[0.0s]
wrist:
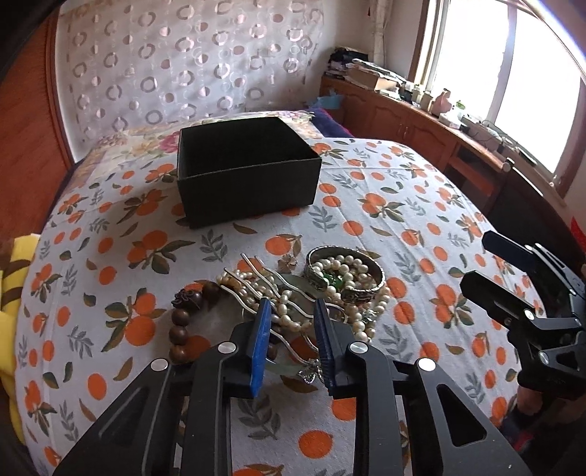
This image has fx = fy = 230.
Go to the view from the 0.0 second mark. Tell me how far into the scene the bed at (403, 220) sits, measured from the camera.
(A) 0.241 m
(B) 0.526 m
A
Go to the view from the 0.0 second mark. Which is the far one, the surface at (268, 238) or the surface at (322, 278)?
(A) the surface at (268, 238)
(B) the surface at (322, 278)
A
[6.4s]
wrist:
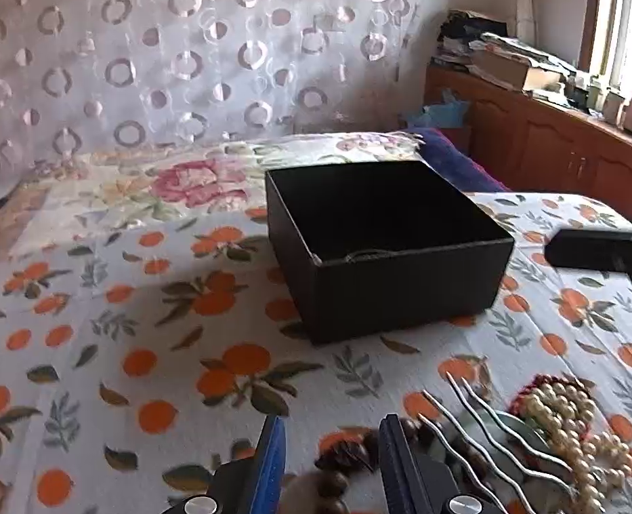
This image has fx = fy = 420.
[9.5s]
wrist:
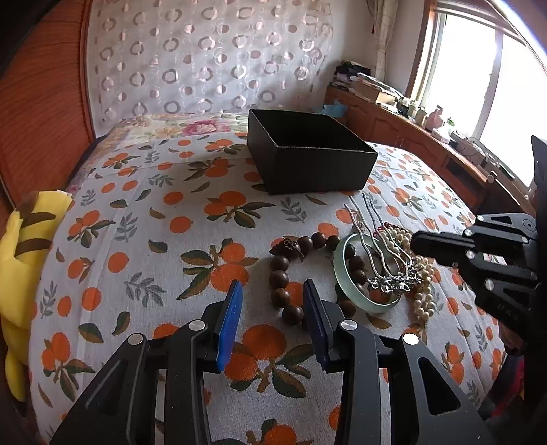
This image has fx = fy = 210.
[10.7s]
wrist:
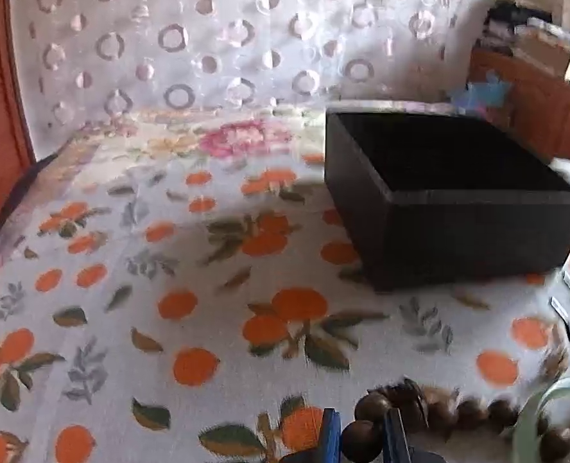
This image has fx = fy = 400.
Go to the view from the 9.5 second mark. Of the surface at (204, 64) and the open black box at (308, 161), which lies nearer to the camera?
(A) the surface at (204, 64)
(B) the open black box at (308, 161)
B
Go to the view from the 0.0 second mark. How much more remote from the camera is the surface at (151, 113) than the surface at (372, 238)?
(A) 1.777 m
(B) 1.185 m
B
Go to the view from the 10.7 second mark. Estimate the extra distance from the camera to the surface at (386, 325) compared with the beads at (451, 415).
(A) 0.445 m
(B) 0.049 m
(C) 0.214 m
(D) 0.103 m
B
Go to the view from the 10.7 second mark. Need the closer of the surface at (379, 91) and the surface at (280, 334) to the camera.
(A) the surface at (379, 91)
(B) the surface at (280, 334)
B
